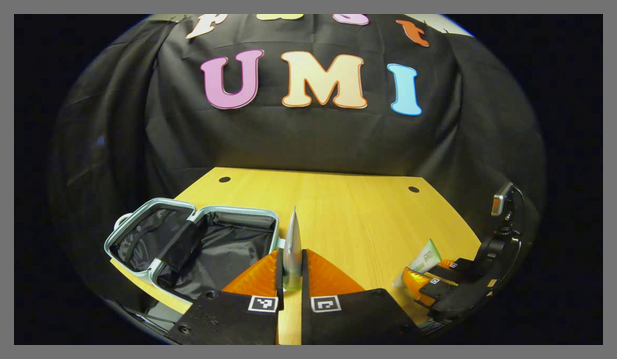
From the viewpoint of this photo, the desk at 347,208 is 21 inches away.
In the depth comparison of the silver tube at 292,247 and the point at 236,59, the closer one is the silver tube at 292,247.
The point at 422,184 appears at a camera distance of 26 inches.
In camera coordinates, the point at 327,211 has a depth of 20 inches.
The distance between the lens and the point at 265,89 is 23 inches.
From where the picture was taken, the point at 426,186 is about 26 inches away.
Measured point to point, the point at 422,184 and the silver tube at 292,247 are 31 inches apart.
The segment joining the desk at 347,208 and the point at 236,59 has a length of 31 inches.
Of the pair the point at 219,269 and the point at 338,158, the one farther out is the point at 338,158.
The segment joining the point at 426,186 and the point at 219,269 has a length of 33 inches.
